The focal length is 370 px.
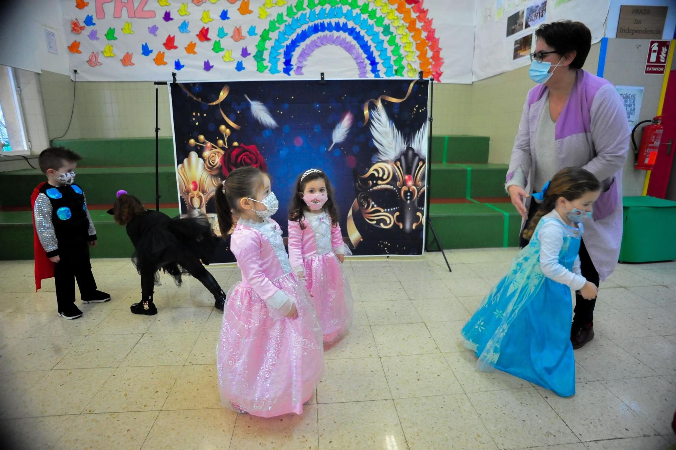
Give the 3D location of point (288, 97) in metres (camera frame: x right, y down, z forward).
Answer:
(-0.41, -1.05, 3.06)

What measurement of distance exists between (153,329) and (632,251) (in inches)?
152

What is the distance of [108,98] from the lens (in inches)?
193

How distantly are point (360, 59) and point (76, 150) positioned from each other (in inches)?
144

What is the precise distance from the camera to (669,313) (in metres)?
2.43

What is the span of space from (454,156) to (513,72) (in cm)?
114

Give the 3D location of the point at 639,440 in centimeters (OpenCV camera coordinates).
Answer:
(116, 83, 144)

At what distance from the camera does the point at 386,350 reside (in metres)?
2.07

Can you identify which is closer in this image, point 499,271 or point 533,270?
point 533,270

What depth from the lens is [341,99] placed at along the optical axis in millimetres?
3082

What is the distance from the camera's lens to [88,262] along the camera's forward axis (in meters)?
2.65

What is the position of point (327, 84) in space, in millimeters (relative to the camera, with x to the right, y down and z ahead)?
(-87, -1148, 3051)

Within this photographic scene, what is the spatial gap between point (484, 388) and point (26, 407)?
2.06 m

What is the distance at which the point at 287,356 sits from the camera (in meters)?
1.50

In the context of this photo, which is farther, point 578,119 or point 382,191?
point 382,191

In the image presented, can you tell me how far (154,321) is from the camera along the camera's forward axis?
8.07 ft

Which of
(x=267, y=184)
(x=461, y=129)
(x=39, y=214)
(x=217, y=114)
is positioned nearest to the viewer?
(x=267, y=184)

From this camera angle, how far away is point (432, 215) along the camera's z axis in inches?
144

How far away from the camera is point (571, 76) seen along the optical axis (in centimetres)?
172

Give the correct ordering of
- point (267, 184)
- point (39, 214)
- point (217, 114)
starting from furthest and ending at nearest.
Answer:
point (217, 114)
point (39, 214)
point (267, 184)

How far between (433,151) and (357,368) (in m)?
3.58

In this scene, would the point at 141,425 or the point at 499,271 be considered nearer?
the point at 141,425

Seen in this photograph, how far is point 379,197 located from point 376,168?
0.26 meters
